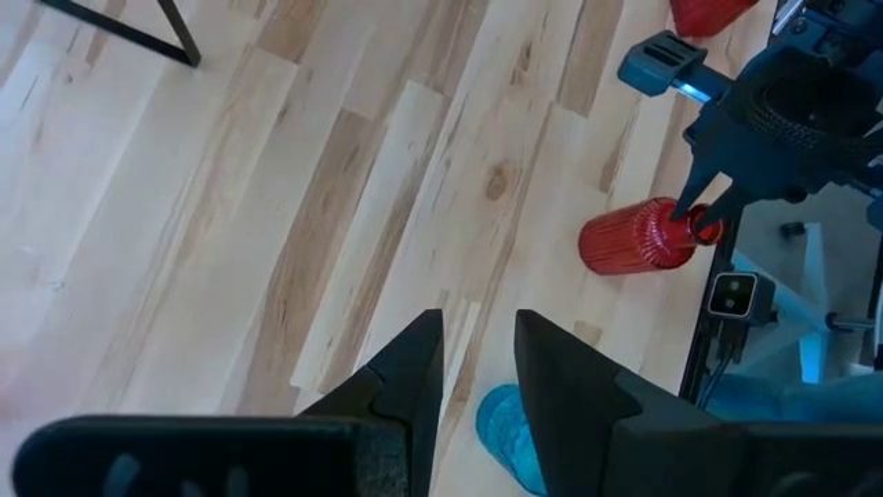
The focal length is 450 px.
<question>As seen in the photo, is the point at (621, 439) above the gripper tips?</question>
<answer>no</answer>
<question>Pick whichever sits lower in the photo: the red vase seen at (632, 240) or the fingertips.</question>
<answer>the fingertips</answer>
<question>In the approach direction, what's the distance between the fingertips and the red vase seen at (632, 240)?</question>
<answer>approximately 9.2 inches</answer>
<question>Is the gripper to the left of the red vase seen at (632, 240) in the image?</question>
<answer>yes</answer>
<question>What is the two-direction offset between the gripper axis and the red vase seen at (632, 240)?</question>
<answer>right 5.4 inches, down 2.2 inches</answer>
